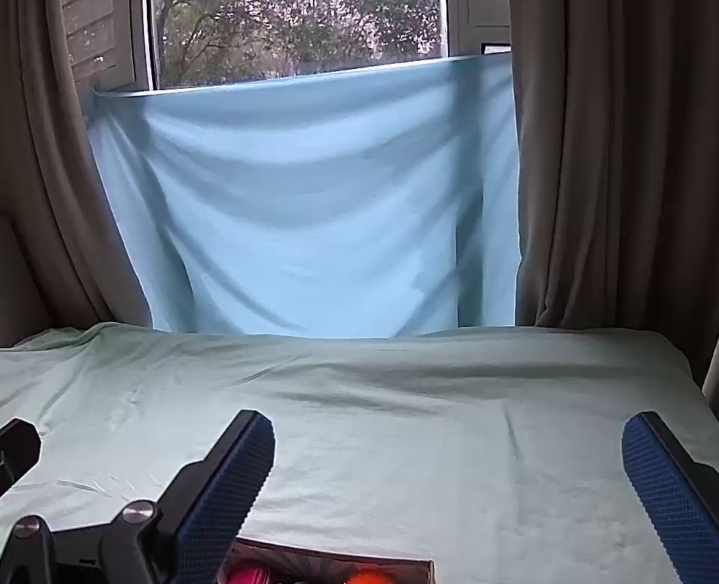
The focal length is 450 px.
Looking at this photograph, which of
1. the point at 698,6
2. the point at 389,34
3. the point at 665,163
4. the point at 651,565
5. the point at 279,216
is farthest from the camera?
the point at 279,216

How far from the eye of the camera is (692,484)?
0.236 ft

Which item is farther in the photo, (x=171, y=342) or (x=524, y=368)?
(x=171, y=342)

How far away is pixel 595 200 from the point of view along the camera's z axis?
75.9 cm

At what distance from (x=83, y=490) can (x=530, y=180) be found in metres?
1.039

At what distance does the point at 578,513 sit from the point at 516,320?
0.510 metres

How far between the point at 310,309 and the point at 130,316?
21.88 inches

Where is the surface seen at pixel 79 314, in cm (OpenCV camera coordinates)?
(-84.6, 6.6, 117.1)

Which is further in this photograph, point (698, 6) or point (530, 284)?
point (530, 284)

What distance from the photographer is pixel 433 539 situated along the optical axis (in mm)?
555

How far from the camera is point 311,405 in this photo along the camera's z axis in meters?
0.819

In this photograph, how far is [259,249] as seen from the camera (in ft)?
3.870

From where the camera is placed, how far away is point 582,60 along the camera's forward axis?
626 millimetres

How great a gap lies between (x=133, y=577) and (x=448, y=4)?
3.419 feet

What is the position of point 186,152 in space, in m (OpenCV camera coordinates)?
(-0.467, -0.357, 1.095)

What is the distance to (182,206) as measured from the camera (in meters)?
1.171

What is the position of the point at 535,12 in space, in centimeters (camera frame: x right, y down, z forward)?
(27.2, -47.4, 61.4)

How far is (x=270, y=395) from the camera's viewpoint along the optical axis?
0.853 meters

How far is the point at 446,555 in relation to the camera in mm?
532

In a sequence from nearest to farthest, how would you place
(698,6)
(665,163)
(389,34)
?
(698,6) → (665,163) → (389,34)

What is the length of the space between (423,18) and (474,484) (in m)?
0.939

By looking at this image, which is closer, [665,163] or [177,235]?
[665,163]

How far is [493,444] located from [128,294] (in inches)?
42.35
